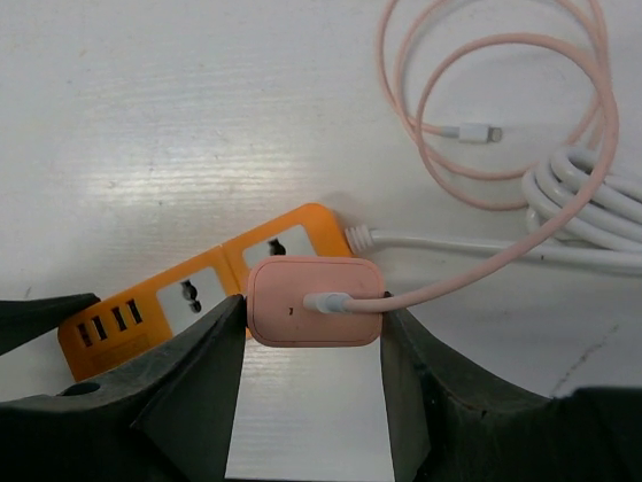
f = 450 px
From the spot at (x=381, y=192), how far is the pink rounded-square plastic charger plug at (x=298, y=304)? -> 0.121 m
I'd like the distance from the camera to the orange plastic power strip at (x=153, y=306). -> 0.228 m
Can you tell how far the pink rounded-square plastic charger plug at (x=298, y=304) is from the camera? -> 0.138 m
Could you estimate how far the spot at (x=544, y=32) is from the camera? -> 0.230 m
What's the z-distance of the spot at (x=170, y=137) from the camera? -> 0.259 m
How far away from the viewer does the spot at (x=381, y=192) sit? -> 0.242 m
